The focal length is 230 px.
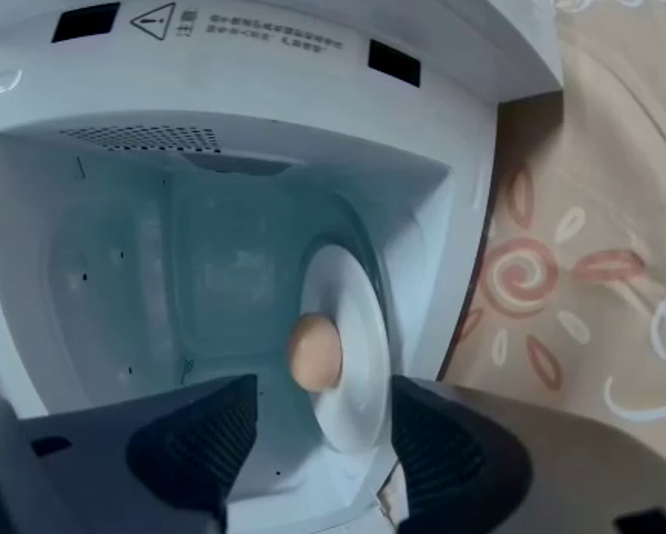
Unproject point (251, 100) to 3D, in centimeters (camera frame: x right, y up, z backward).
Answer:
(-2.5, 5.2, -6.0)

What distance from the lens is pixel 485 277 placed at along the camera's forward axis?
12.4cm

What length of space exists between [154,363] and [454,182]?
34.1cm

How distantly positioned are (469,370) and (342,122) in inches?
5.96

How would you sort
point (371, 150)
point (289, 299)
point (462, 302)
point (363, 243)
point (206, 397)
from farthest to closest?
point (289, 299) → point (363, 243) → point (462, 302) → point (371, 150) → point (206, 397)

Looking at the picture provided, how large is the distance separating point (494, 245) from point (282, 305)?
0.295 meters

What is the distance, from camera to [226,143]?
0.321 feet

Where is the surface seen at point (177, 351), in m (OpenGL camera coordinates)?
(-0.224, -0.124, -0.287)

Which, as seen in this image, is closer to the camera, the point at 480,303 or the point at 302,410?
the point at 480,303

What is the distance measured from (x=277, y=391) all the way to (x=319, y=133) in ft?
1.079

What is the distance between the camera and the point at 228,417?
0.069m

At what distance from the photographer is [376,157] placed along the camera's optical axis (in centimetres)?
9.7

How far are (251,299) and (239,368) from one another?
0.113 meters

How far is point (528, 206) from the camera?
0.100m

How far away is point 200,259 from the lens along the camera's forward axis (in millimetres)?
288

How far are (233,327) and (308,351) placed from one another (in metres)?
0.210

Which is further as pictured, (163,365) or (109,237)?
(163,365)

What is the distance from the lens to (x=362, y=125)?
7.3 cm

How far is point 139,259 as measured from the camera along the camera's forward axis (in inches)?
8.16

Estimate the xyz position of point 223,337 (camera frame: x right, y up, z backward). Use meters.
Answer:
(-0.167, -0.109, -0.328)

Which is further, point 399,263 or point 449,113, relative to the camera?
point 399,263

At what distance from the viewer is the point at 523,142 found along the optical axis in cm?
9.7

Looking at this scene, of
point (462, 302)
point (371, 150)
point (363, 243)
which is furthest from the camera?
point (363, 243)
